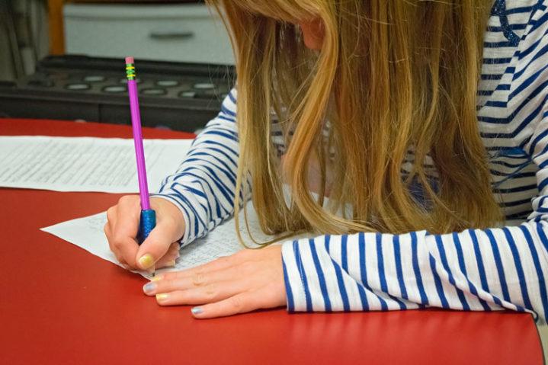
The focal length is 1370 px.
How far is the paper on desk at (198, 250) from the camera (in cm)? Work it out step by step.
Opposite edges: (79, 247), (304, 235)
Real size: about 20.2 cm
Size in pixels = sqrt((304 - 79)^2 + (247 - 235)^2) = 225 px
Distance from the camera = focal length * real size / size in pixels = 1370 * 20.2 / 225 = 123.0 cm
